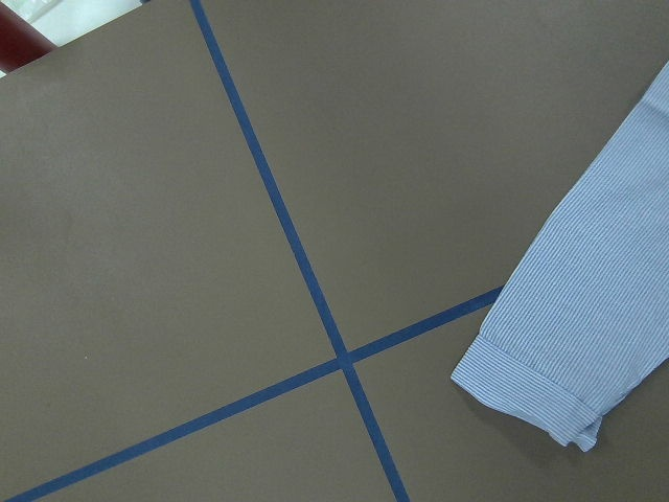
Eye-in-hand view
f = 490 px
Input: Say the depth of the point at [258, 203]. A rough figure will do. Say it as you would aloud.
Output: forty-four centimetres
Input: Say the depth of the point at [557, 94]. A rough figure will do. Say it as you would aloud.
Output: forty-two centimetres
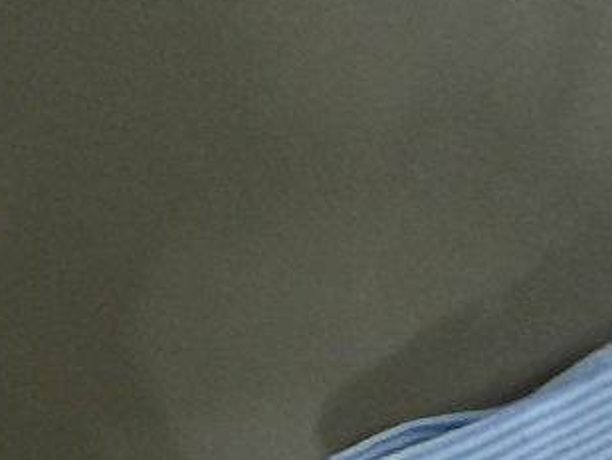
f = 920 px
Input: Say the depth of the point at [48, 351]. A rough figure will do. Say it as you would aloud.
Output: sixteen centimetres
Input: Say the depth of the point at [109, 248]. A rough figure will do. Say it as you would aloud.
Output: sixteen centimetres
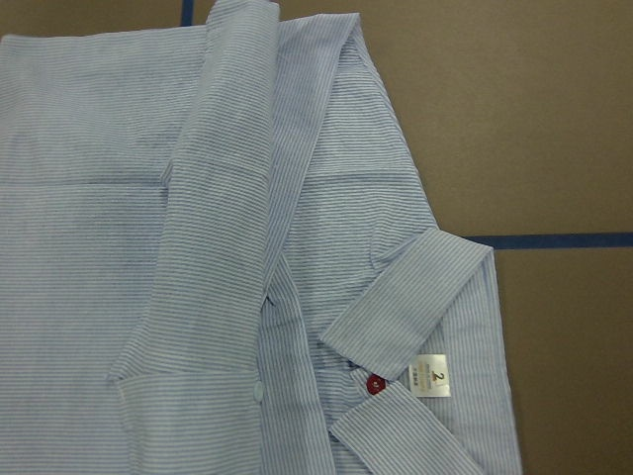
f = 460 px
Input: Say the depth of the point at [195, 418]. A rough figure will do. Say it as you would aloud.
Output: twenty-six centimetres
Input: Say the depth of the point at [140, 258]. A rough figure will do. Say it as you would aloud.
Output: thirty-two centimetres
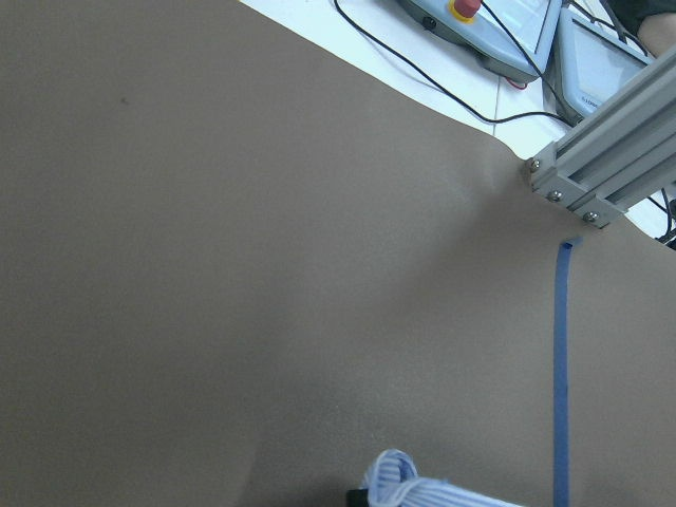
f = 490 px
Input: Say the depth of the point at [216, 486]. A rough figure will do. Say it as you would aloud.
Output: eighteen centimetres
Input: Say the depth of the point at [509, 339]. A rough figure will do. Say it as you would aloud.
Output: twenty-eight centimetres
